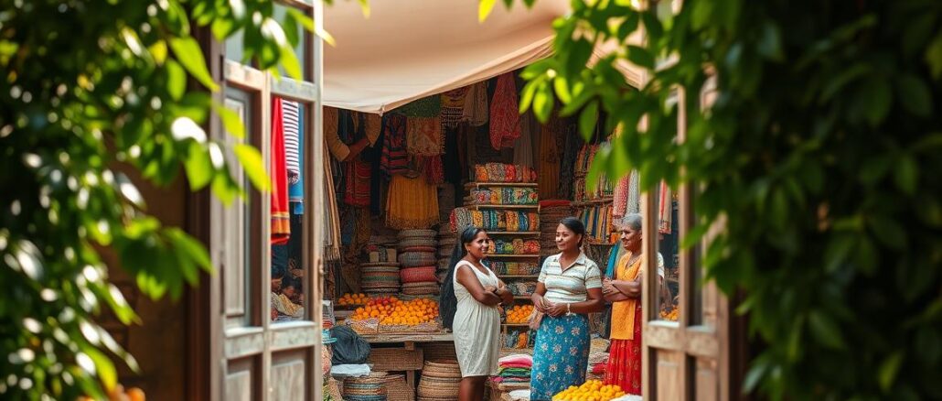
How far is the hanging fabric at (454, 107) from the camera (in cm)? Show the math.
Edges: (456, 89), (448, 127)
True size ≈ 37.8 cm
Size in the image = √((456 - 448)² + (127 - 89)²) = 39 px
Focal length ≈ 1110 px
Depth = focal length × true size / size in the image = 1110 × 37.8 / 39 = 1075.8 cm
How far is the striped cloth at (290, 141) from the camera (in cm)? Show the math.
Edges: (290, 101), (292, 183)
True size ≈ 37.6 cm
Size in the image = √((292 - 290)² + (183 - 101)²) = 82 px
Depth = focal length × true size / size in the image = 1110 × 37.6 / 82 = 509.0 cm
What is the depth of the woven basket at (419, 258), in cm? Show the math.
Edges: (397, 259), (436, 259)
True size ≈ 38.3 cm
Size in the image = 436 - 397 = 39 px
Depth = focal length × true size / size in the image = 1110 × 38.3 / 39 = 1090.1 cm
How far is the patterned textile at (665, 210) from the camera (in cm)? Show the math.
Edges: (665, 182), (665, 234)
True size ≈ 27.6 cm
Size in the image = 234 - 182 = 52 px
Depth = focal length × true size / size in the image = 1110 × 27.6 / 52 = 589.2 cm
